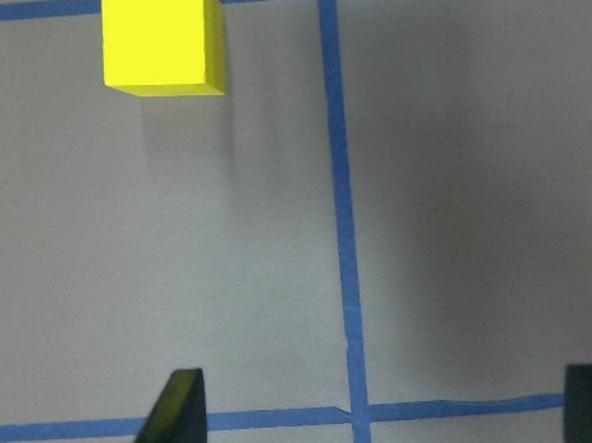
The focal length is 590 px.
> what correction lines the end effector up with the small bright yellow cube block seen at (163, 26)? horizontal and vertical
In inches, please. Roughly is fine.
4 inches to the left, then 4 inches up
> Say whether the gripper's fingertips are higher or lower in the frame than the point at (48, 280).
lower
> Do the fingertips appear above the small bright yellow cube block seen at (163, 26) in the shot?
no
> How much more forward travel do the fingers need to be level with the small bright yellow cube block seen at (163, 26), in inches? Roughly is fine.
5 inches
